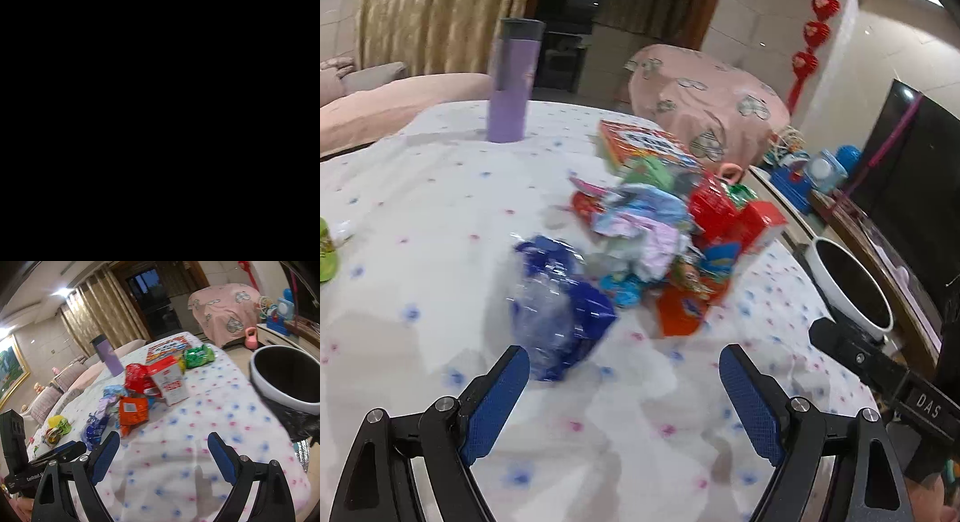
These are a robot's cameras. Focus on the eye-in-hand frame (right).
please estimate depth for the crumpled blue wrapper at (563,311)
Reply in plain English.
About 142 mm from the camera.
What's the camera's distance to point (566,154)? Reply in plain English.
I'd say 380 mm.
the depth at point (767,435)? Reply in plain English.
Point (767,435) sits about 66 mm away.
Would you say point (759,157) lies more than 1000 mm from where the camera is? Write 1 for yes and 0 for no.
1
